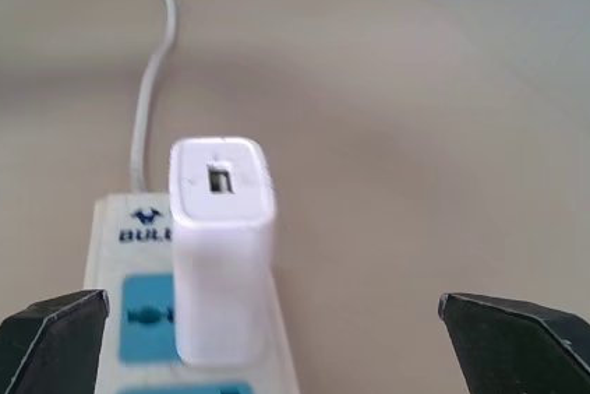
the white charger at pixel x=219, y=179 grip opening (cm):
2.6
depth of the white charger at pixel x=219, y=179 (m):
0.152
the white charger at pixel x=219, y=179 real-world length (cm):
6.7
